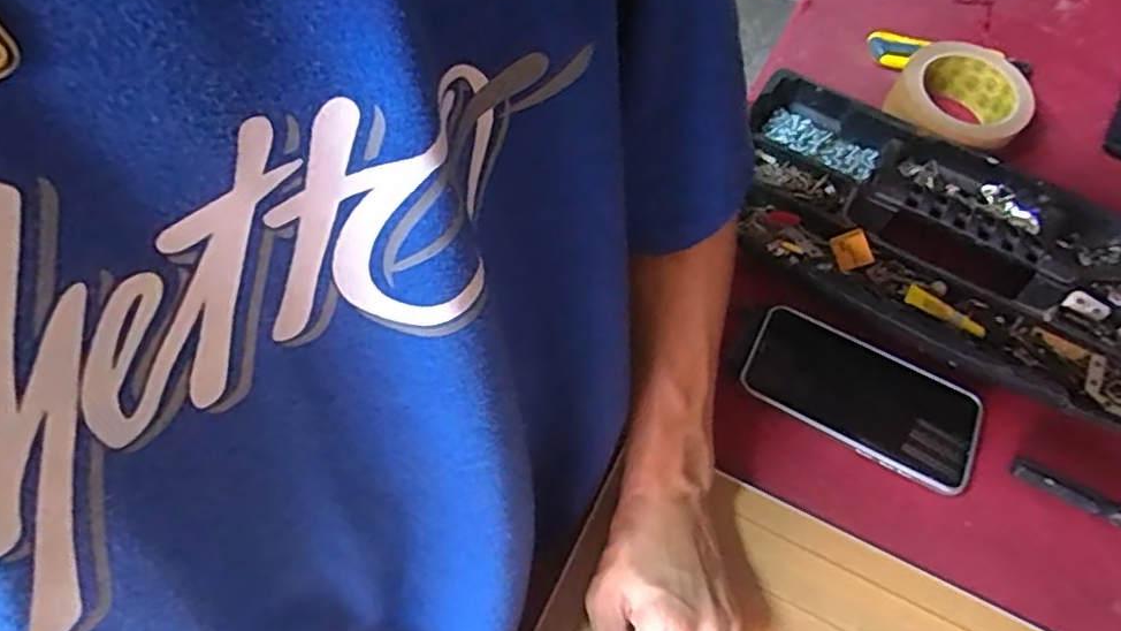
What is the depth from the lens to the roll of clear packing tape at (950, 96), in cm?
61.7
